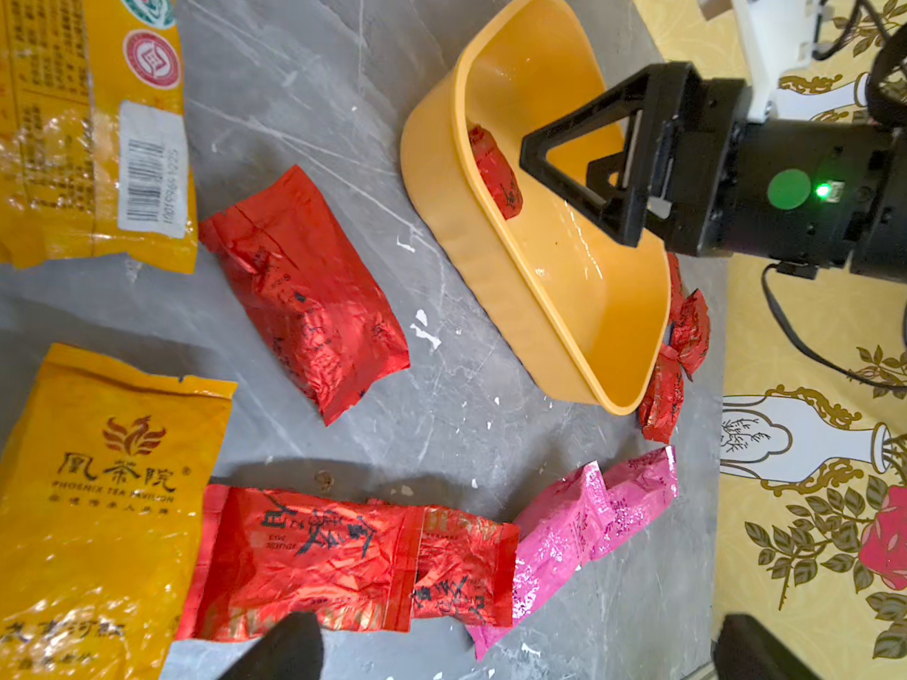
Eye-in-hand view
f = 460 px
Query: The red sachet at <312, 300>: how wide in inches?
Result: 2.1 inches
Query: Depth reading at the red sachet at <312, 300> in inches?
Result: 7.6 inches
